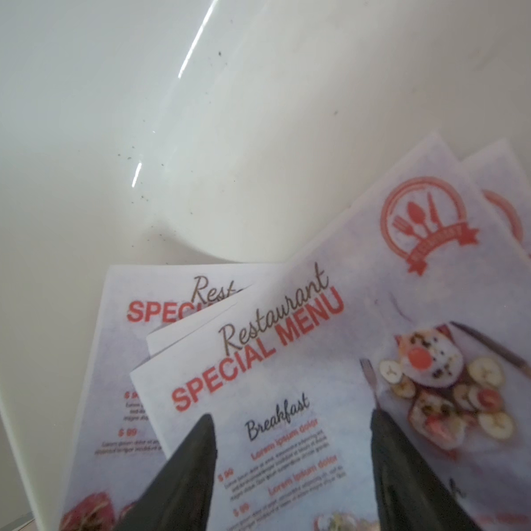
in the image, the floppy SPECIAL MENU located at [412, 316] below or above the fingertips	above
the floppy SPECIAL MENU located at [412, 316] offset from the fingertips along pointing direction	5 mm
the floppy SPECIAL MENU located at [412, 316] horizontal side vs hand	right
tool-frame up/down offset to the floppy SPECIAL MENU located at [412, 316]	38 mm up
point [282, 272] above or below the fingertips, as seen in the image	above
